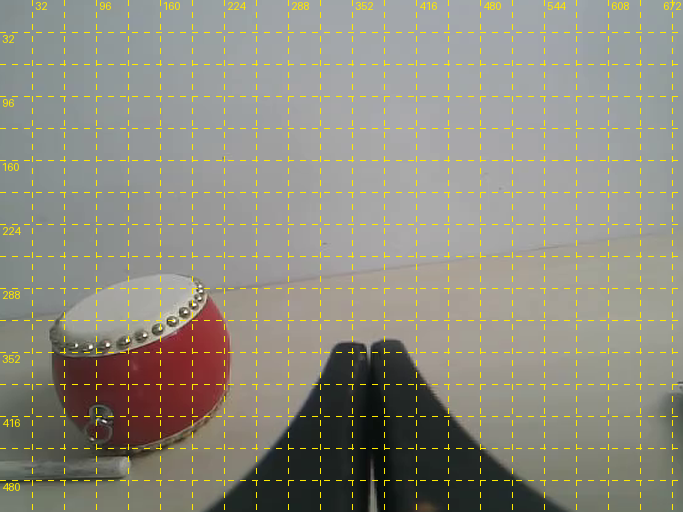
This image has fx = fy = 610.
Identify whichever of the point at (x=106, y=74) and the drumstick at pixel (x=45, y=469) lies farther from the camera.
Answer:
the point at (x=106, y=74)
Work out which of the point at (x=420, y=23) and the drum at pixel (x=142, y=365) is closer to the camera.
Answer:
the drum at pixel (x=142, y=365)
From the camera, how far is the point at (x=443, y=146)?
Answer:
63.7 cm
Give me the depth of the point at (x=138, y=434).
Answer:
48.5 cm
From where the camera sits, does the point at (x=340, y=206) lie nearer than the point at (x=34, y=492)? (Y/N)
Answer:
N
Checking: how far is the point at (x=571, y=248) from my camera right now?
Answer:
68.7 cm
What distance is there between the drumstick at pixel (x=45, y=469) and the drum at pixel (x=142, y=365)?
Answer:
11.7 cm
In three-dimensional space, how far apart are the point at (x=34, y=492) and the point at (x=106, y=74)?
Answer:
39.0 cm
